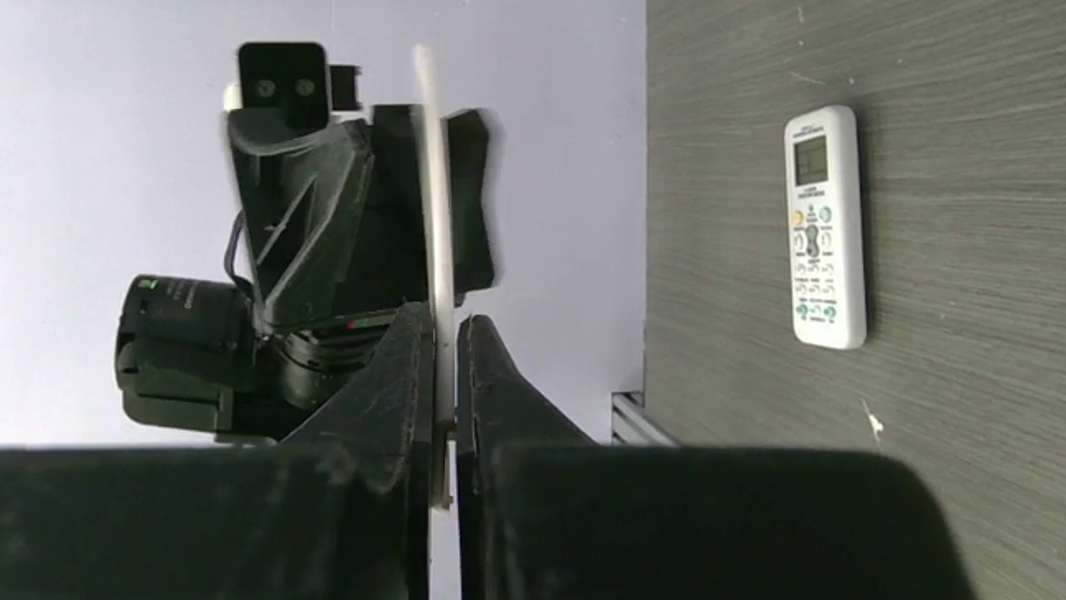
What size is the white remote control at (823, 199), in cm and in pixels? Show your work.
Real size ≈ 13.0 cm
Opposite edges: (819, 110), (831, 347)
Apparent size = √((831 − 819)² + (347 − 110)²) = 237 px
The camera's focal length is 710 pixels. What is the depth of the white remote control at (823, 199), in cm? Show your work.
Distance from the camera = focal length × real size ÷ apparent size = 710 × 13.0 ÷ 237 = 38.9 cm
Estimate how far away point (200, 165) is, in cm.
69.7
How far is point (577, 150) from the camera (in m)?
0.751
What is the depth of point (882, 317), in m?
0.376
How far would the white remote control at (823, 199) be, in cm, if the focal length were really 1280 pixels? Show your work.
Distance from the camera = focal length × real size ÷ apparent size = 1280 × 13.0 ÷ 237 = 70.2 cm
